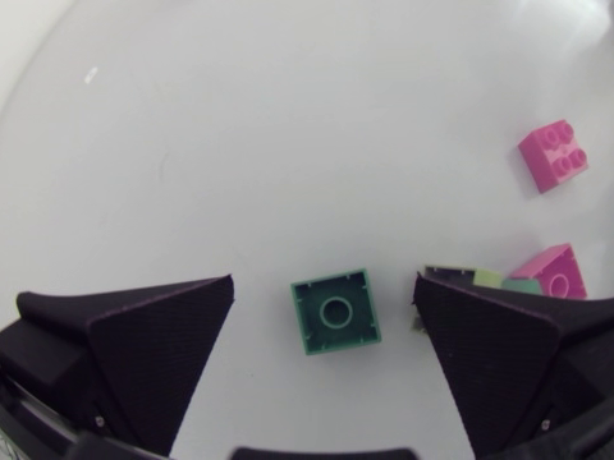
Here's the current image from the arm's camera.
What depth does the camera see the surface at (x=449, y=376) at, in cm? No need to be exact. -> Close to 7 cm.
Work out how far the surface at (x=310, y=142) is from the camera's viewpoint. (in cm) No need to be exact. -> That's 15 cm.
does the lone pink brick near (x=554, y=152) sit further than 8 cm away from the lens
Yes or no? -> yes
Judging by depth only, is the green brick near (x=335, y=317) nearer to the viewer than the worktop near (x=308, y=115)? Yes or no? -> yes
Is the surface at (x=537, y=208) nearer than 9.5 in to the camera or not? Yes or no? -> yes
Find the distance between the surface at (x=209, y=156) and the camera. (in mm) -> Roughly 160 mm from the viewpoint.
